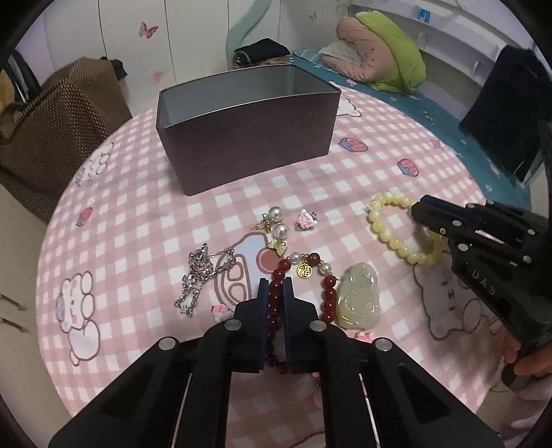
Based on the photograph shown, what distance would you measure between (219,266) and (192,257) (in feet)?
0.07

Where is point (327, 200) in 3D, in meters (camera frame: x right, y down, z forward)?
(0.040, -0.025, 0.167)

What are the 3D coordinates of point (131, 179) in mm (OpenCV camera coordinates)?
(-153, -54, 181)

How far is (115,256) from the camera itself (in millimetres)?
137

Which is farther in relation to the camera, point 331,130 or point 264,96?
point 264,96

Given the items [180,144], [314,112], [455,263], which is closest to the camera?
[455,263]

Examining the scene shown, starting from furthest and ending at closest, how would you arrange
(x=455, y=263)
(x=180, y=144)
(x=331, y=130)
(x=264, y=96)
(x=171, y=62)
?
(x=171, y=62) > (x=264, y=96) > (x=331, y=130) > (x=180, y=144) > (x=455, y=263)

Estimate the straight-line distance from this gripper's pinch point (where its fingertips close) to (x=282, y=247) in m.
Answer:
0.03

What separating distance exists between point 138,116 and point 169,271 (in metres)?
0.29

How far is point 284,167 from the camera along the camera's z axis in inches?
7.32

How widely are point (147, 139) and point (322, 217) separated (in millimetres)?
236

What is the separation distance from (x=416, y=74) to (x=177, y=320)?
1613mm

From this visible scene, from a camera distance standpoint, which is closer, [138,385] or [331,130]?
[138,385]

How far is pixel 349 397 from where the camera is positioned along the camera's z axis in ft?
0.13

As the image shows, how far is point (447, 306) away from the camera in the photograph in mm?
119

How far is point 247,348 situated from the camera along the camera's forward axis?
0.217 feet

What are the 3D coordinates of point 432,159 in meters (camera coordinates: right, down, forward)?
(0.198, -0.092, 0.209)

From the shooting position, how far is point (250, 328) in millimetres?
75

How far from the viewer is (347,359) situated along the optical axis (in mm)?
55

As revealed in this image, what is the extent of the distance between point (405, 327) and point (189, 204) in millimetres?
187

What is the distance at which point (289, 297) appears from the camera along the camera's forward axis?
9.6cm

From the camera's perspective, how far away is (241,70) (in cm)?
17.0

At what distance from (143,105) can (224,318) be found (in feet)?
4.78

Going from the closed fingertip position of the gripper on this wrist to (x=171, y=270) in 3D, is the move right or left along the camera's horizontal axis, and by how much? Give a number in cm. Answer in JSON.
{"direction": "left", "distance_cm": 7.3}

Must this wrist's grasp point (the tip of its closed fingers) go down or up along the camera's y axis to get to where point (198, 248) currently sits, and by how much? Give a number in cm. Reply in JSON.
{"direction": "up", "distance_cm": 2.2}

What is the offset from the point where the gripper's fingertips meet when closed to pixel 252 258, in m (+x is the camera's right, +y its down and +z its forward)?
(-0.017, -0.016, 0.010)

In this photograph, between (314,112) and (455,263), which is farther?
(314,112)
